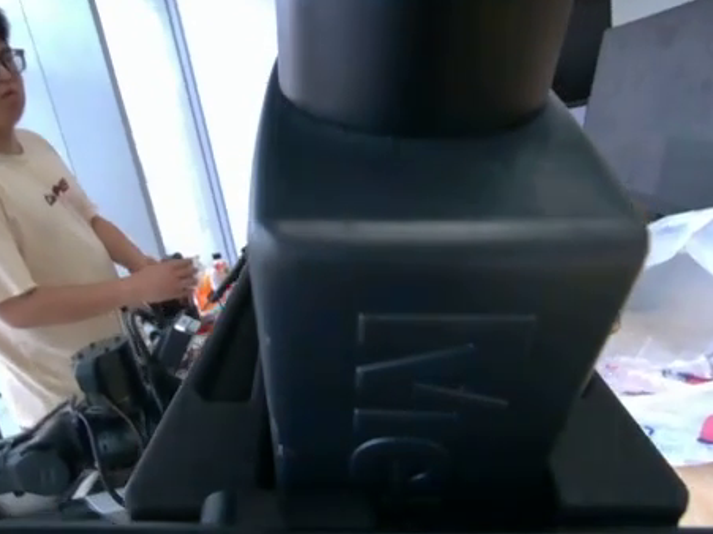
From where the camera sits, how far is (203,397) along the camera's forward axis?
0.260 feet

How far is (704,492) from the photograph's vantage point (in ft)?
1.287

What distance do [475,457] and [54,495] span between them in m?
0.544

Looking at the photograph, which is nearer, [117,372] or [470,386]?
[470,386]

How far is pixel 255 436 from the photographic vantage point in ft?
0.239

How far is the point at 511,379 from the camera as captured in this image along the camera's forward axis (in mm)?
58

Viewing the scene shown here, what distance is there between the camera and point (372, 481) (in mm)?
69

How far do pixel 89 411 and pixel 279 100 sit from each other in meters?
0.500

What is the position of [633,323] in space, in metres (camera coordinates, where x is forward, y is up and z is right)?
(0.601, -0.064, 0.315)

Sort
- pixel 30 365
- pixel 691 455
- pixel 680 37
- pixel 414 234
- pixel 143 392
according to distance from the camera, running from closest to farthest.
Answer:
pixel 414 234, pixel 691 455, pixel 143 392, pixel 680 37, pixel 30 365

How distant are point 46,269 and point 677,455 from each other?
3.583 ft

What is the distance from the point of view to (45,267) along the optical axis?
3.388 ft

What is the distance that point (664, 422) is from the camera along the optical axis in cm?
43.0

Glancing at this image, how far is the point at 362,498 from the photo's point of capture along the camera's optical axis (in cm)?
6.9

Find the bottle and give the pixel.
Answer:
(212, 278)

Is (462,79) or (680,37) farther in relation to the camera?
(680,37)

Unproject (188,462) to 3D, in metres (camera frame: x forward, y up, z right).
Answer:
(0.070, -0.027, -0.023)

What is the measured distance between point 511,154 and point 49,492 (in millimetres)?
565
